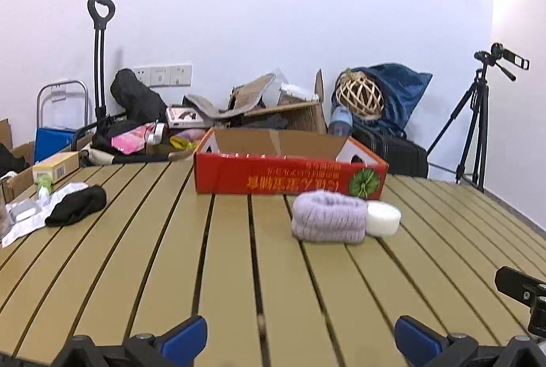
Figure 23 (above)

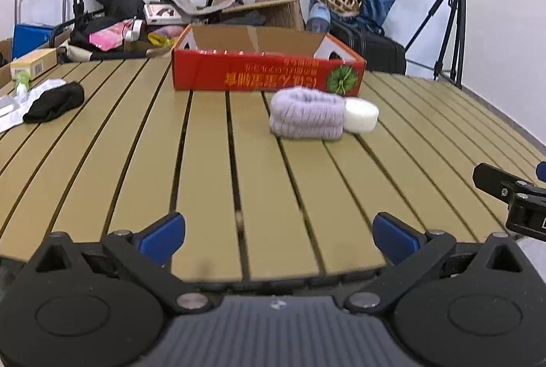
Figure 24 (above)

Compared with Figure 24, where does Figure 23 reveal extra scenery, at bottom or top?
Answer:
top
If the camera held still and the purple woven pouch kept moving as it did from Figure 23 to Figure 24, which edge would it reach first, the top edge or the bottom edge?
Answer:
the top edge
